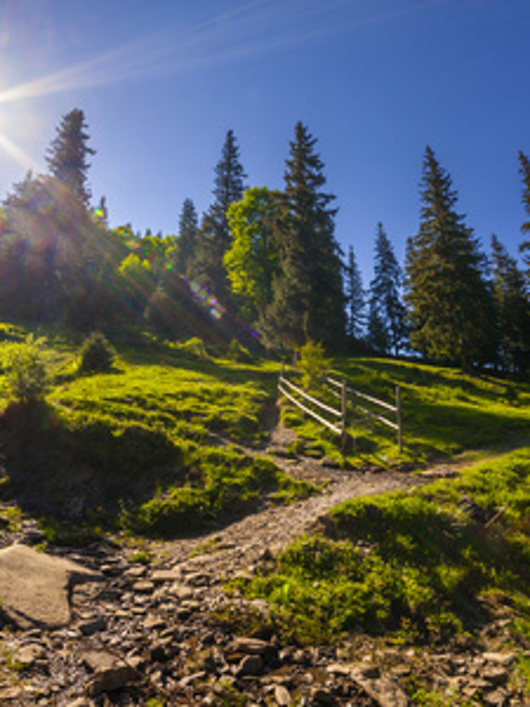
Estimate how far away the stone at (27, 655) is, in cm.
452.5
